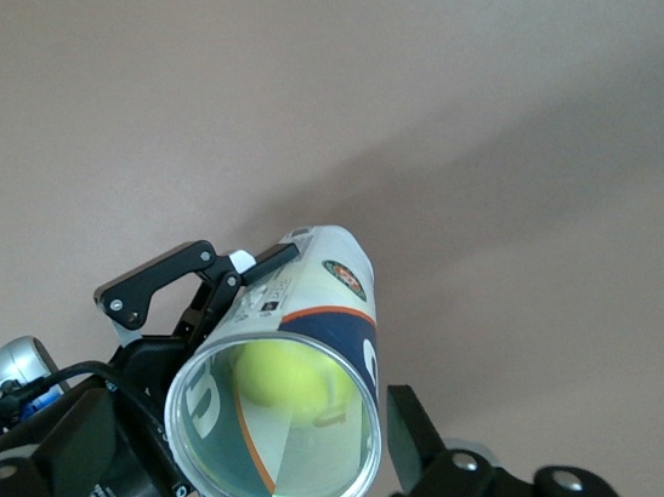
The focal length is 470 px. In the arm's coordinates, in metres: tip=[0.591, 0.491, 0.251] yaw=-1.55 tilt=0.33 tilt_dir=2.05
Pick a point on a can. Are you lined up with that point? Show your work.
Can: at (272, 405)
Where the gripper would land: (286, 335)
Gap right in the image ≈ -0.005 m
Gap up in the image ≈ -0.030 m
Image right, in the arm's axes = (cos(yaw), sin(yaw)) = (cos(-1.55), sin(-1.55)) = (0.021, -1.000)
Image up, in the arm's axes = (-sin(yaw), cos(yaw)) = (1.000, 0.021)
Move = gap right · image right + gap up · image up = -0.005 · (0.021, -1.000) + (-0.030) · (1.000, 0.021) = (-0.030, 0.004) m
Target = tip + move = (0.591, 0.491) + (-0.030, 0.004) = (0.561, 0.495) m
Distance to move = √((-0.030)² + 0.004²) = 0.030 m
Lined up (within 0.02 m)? 0.030 ≥ 0.02, so no
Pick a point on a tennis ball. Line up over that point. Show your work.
Tennis ball: at (277, 373)
Where the gripper would land: (286, 335)
Gap right in the image ≈ -0.003 m
Gap up in the image ≈ -0.018 m
Image right, in the arm's axes = (cos(yaw), sin(yaw)) = (cos(-1.55), sin(-1.55)) = (0.021, -1.000)
Image up, in the arm's axes = (-sin(yaw), cos(yaw)) = (1.000, 0.021)
Move = gap right · image right + gap up · image up = -0.003 · (0.021, -1.000) + (-0.018) · (1.000, 0.021) = (-0.018, 0.003) m
Target = tip + move = (0.591, 0.491) + (-0.018, 0.003) = (0.573, 0.494) m
Distance to move = √((-0.018)² + 0.003²) = 0.018 m
Lined up already (within 0.02 m)? 0.018 < 0.02, so yes
